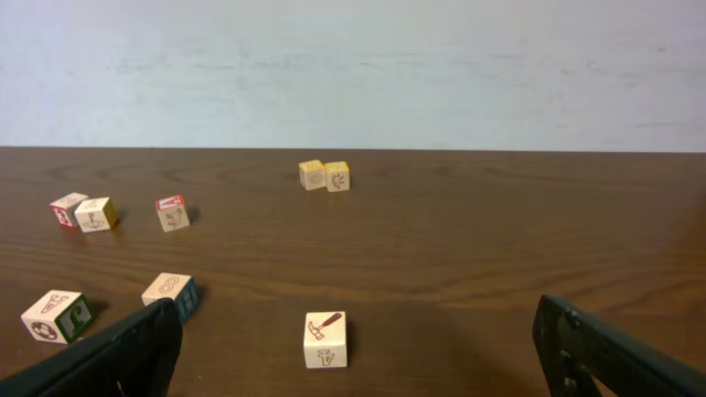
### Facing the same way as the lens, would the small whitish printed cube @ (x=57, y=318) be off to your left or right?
left

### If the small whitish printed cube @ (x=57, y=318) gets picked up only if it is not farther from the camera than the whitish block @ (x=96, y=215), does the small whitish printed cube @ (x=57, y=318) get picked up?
yes

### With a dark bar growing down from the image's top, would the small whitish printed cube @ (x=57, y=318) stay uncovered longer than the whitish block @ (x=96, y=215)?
yes

